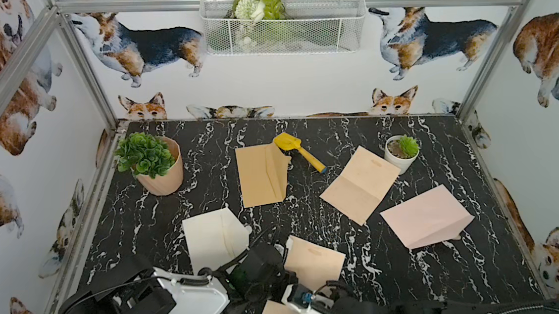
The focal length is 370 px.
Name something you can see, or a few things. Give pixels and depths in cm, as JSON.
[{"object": "pink envelope", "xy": [435, 216], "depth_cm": 101.2}, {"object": "brown kraft envelope", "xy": [263, 169], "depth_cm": 110.5}, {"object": "yellow toy shovel", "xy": [288, 142], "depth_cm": 115.1}, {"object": "fern and white flower", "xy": [256, 4], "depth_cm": 83.4}, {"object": "small plant in white pot", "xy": [403, 150], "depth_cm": 102.7}, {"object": "green plant in terracotta pot", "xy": [157, 161], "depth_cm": 92.9}]
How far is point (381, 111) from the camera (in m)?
1.274
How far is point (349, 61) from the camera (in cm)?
112.2
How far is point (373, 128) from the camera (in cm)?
122.4
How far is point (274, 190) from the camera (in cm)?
105.6
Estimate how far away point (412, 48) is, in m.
1.092
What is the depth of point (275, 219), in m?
1.001
